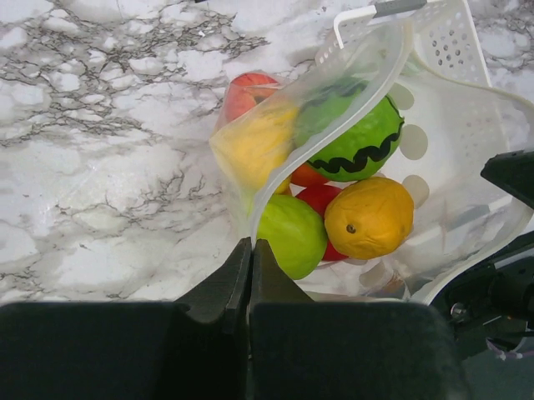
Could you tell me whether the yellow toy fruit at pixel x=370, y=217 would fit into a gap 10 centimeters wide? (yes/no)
yes
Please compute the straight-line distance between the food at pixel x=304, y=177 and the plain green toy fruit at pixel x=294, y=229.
About 4.5 centimeters, straight-line.
